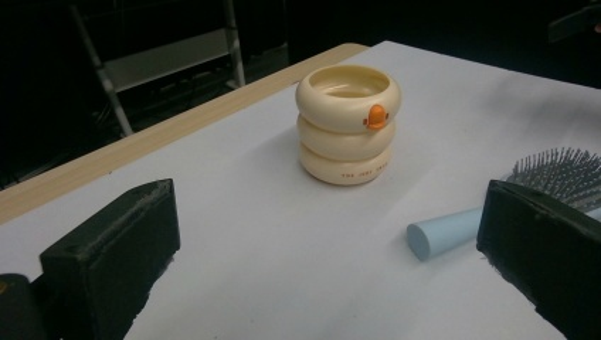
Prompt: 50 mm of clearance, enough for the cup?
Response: No.

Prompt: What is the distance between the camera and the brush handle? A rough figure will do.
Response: About 250 mm from the camera.

